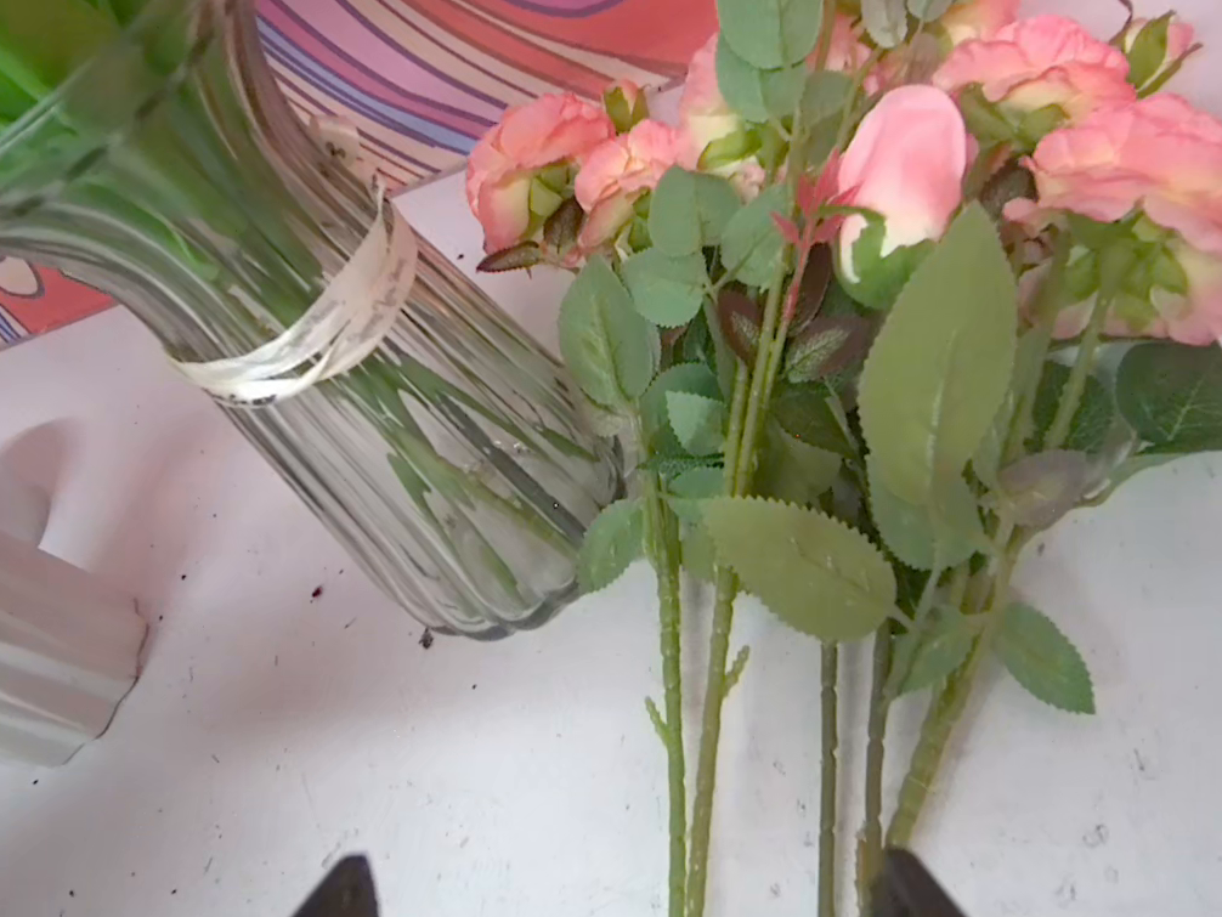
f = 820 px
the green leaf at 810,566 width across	2.9cm.
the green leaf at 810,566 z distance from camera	22.7cm.
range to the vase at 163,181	16.9cm.
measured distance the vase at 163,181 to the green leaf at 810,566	17.8cm.
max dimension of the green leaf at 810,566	5.7cm.
